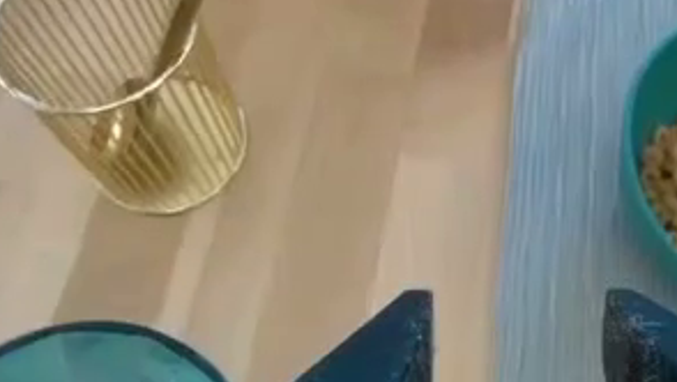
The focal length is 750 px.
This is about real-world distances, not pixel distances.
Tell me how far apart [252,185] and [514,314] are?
14.5 cm

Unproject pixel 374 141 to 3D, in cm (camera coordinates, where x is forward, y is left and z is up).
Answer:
(38.8, -2.0, 2.6)

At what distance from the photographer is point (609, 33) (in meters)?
0.402

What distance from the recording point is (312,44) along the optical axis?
416 mm

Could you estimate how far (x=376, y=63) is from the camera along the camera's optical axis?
1.337 ft

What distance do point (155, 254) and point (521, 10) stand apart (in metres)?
0.236

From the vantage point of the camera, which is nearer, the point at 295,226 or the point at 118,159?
the point at 118,159

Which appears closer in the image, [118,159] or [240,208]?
[118,159]

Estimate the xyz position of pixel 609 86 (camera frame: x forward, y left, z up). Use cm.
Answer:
(38.9, -14.7, 5.7)

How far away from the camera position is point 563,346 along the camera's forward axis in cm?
33.7

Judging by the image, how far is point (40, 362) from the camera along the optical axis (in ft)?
0.664

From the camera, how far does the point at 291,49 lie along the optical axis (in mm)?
415

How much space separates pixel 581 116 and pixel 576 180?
38 millimetres

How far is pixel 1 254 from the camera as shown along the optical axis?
381 mm

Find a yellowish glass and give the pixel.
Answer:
(118, 77)

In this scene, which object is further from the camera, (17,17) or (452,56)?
(452,56)

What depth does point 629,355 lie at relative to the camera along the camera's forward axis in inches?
3.48

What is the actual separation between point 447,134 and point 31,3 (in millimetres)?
198
